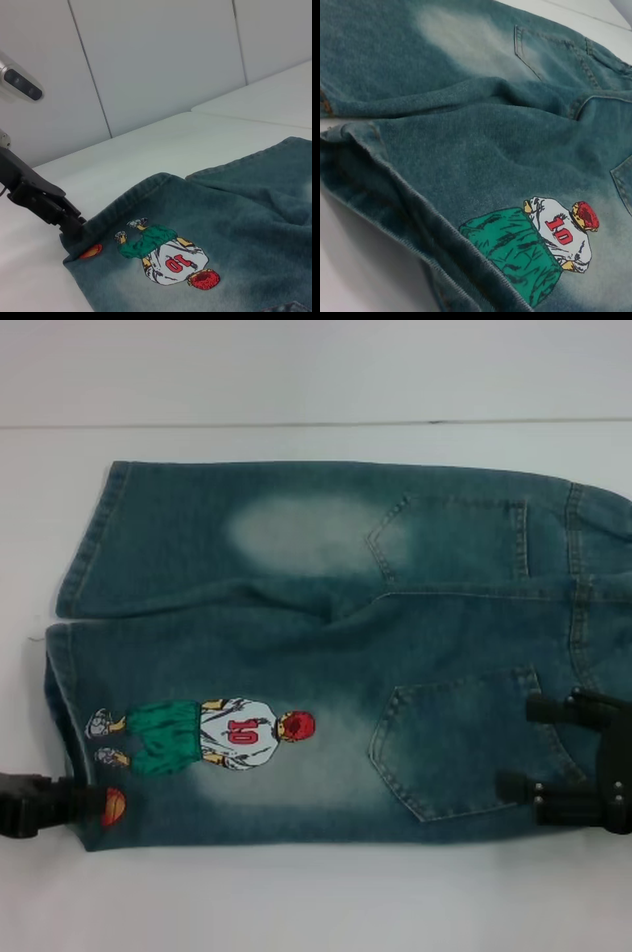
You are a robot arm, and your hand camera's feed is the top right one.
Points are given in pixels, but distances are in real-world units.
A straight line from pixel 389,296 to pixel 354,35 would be 174 millimetres long.
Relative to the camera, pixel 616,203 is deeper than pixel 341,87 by 90 millimetres.
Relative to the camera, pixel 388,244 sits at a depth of 180 millimetres.
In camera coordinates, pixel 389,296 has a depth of 165 millimetres.
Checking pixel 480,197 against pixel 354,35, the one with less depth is pixel 480,197.
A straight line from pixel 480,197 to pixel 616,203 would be 138 millimetres long.
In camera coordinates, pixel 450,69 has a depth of 302 millimetres.
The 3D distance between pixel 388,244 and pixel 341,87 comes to 97 millimetres.
